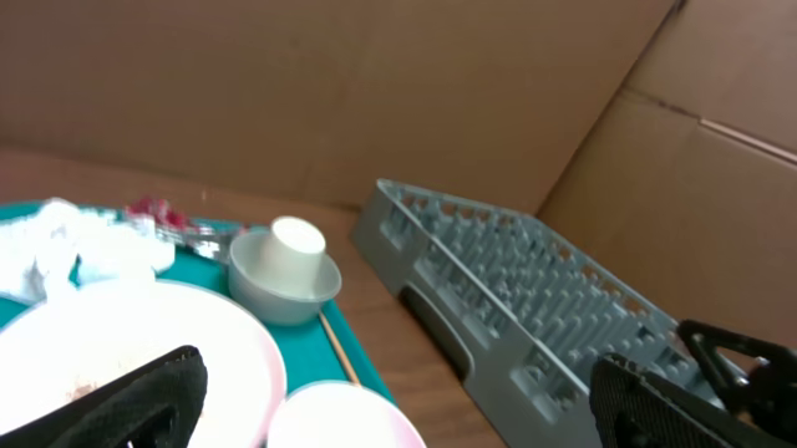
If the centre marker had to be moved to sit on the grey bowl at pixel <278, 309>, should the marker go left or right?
Left.
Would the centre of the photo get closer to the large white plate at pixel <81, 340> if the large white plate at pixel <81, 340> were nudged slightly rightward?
Yes.
